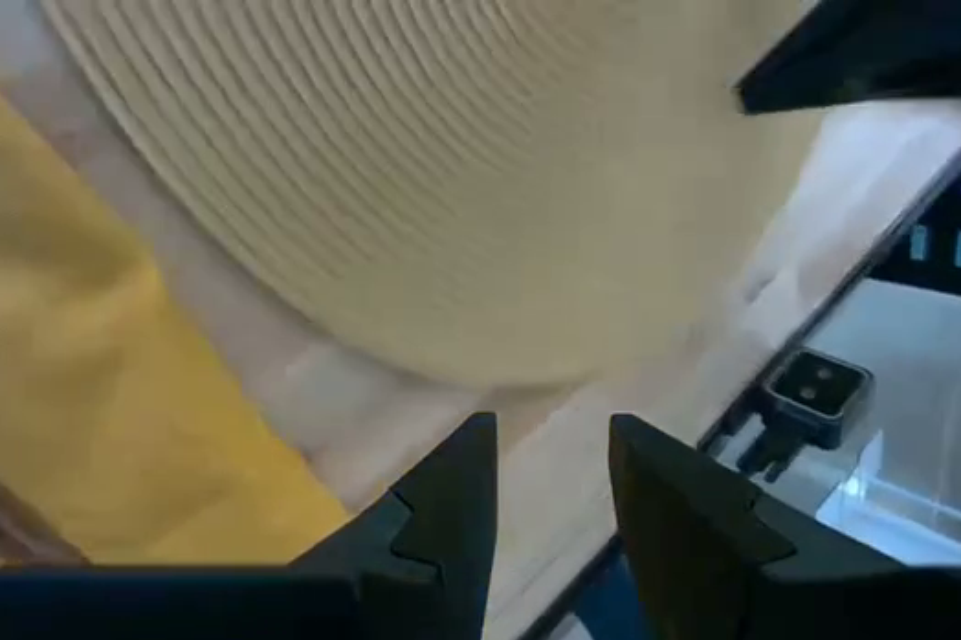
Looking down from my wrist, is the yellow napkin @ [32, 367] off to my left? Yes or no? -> Yes
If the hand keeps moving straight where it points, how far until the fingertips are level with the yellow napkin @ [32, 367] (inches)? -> About 1.0 in
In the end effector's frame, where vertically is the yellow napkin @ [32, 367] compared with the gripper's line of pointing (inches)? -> 0.1 in up
